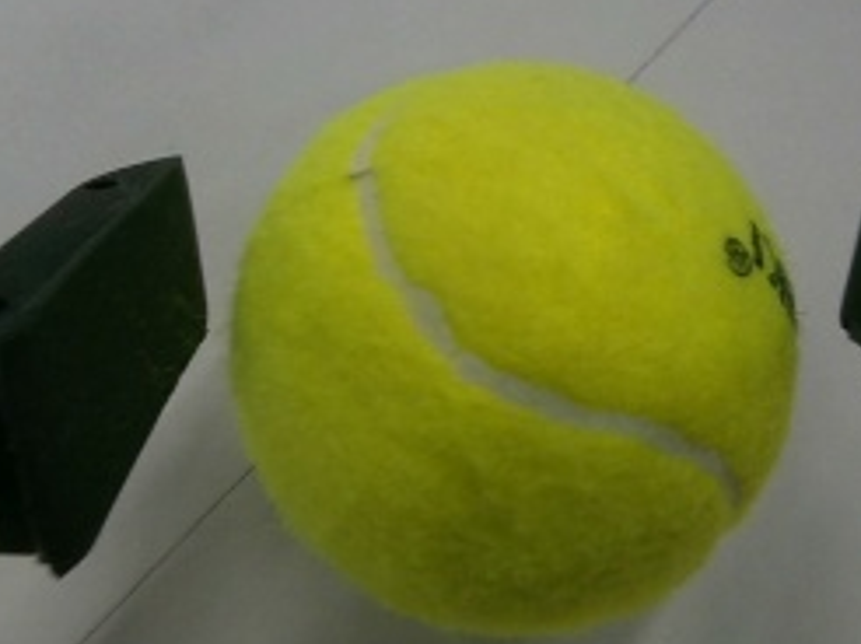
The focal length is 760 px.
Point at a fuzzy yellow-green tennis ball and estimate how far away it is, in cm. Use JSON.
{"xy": [516, 306], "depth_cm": 6.3}
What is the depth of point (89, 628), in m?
0.103
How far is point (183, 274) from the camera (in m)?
0.091
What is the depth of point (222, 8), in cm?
14.5
